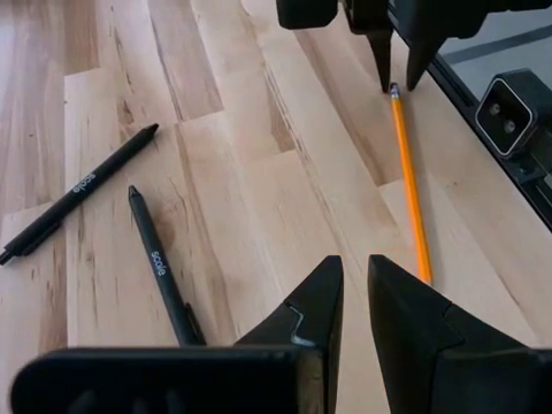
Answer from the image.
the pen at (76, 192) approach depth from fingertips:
6.3 in
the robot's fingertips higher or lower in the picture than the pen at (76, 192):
lower
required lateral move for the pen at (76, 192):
left
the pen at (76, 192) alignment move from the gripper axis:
left: 7.7 in, down: 1.0 in
